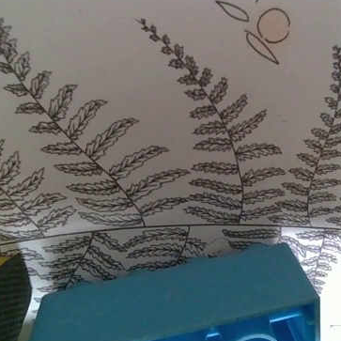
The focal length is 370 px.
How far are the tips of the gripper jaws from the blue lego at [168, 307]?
13 mm
